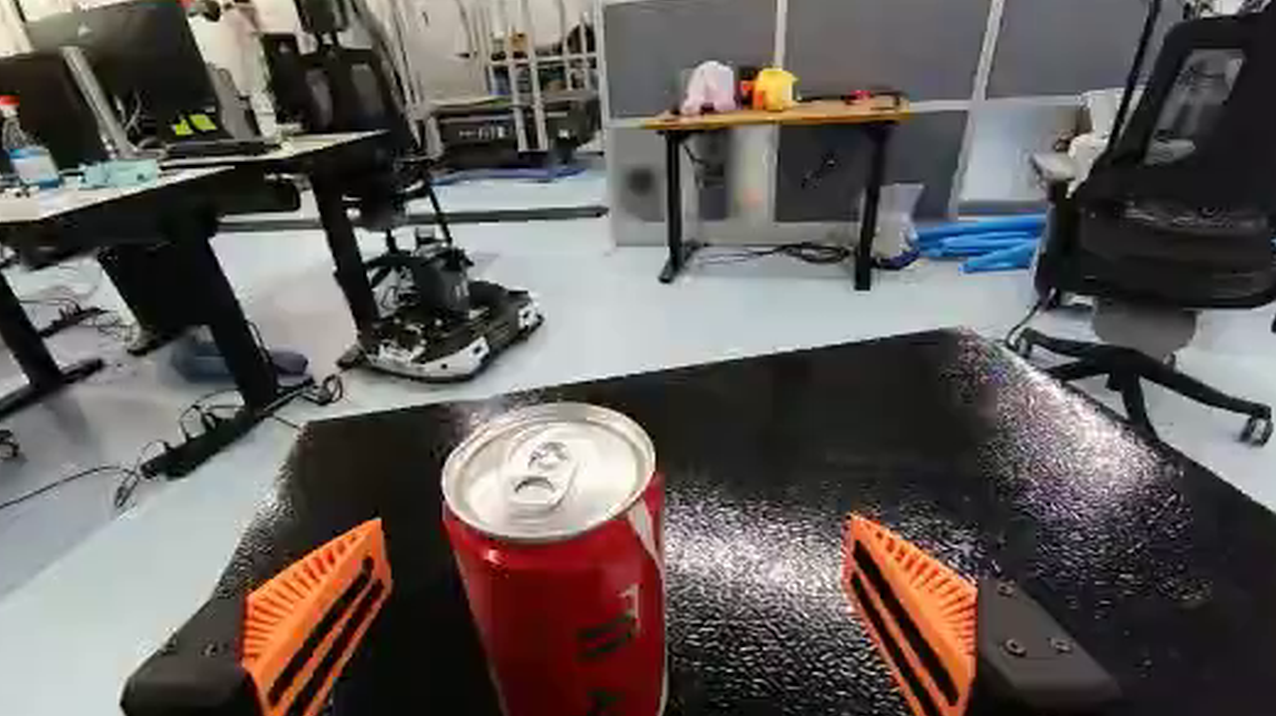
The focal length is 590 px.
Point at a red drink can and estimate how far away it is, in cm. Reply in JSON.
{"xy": [558, 617], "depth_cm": 14.6}
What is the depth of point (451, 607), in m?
0.247
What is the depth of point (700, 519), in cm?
27.9
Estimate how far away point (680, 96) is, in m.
2.764
